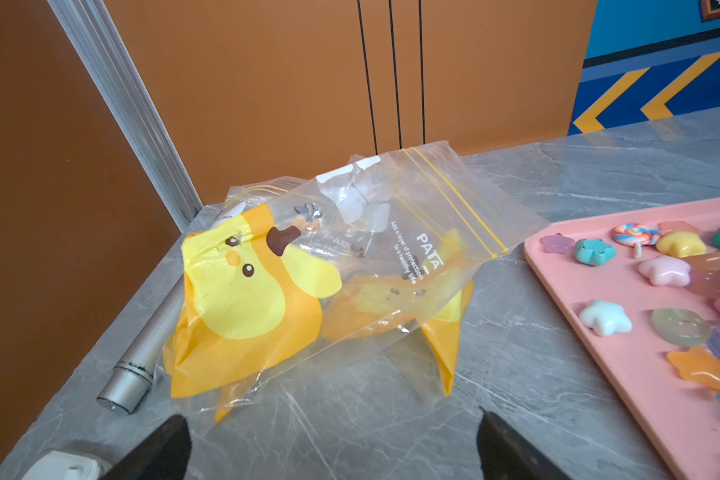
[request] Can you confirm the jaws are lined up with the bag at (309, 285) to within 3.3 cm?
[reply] Yep.
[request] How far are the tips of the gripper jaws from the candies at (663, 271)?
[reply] 24.2 cm.
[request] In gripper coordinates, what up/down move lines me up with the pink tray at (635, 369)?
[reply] Down 3.6 cm.
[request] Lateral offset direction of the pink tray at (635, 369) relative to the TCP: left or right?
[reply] Right.
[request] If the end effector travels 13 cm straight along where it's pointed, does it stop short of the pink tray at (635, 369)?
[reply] Nope.
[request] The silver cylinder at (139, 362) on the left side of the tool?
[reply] Yep.
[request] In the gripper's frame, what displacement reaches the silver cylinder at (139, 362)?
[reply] Left 14.4 cm; down 7.4 cm; forward 10.2 cm.
